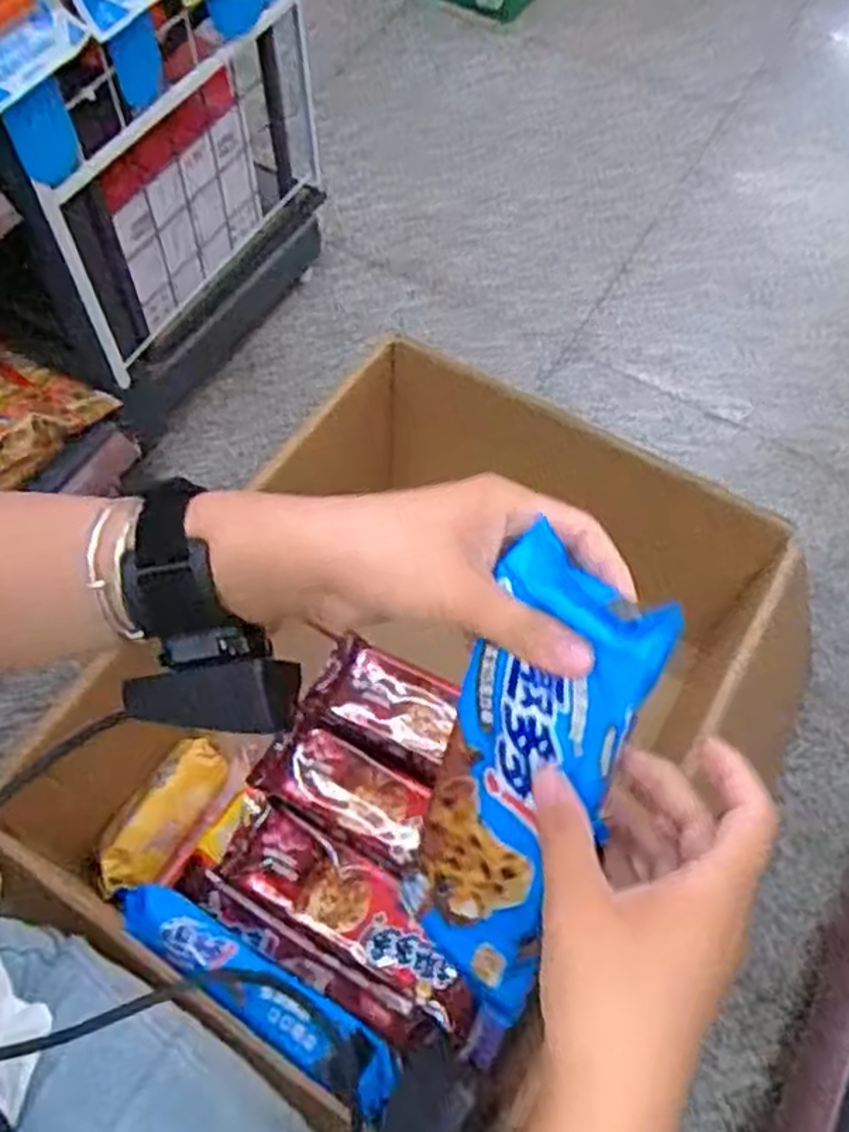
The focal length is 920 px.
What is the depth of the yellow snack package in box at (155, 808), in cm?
82.7
